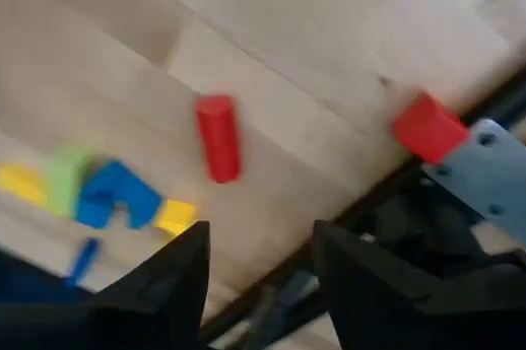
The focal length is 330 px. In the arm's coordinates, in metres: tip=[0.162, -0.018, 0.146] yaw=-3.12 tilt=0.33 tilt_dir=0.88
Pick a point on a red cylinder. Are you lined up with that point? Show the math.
Red cylinder: at (217, 138)
Going straight down, the gripper lands at: (294, 88)
Gap right in the picture: about -0.049 m
Gap up in the picture: about -0.030 m
Picture right, in the arm's axes = (cos(yaw), sin(yaw)) = (cos(-3.12), sin(-3.12)) = (-1.000, -0.022)
Picture up, in the arm's axes = (-sin(yaw), cos(yaw)) = (0.022, -1.000)
Move = gap right * picture right + gap up * picture up = -0.049 * (-1.000, -0.022) + (-0.030) * (0.022, -1.000) = (0.048, 0.031) m
Target = tip + move = (0.162, -0.018) + (0.048, 0.031) = (0.210, 0.013) m
Length of the move = sqrt(0.048^2 + 0.031^2) = 0.057 m
Lined up (within 0.02 m)? 0.057 >= 0.02, so no
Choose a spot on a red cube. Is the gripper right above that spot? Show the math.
Red cube: at (429, 126)
Going straight down, the gripper lands at: (294, 88)
Gap right in the picture: about 0.087 m
Gap up in the picture: about -0.010 m
Picture right, in the arm's axes = (cos(yaw), sin(yaw)) = (cos(-3.12), sin(-3.12)) = (-1.000, -0.022)
Picture up, in the arm's axes = (-sin(yaw), cos(yaw)) = (0.022, -1.000)
Move = gap right * picture right + gap up * picture up = 0.087 * (-1.000, -0.022) + (-0.010) * (0.022, -1.000) = (-0.087, 0.008) m
Target = tip + move = (0.162, -0.018) + (-0.087, 0.008) = (0.075, -0.010) m
Length of the move = sqrt((-0.087)^2 + 0.008^2) = 0.087 m
Lined up (within 0.02 m)? 0.087 >= 0.02, so no
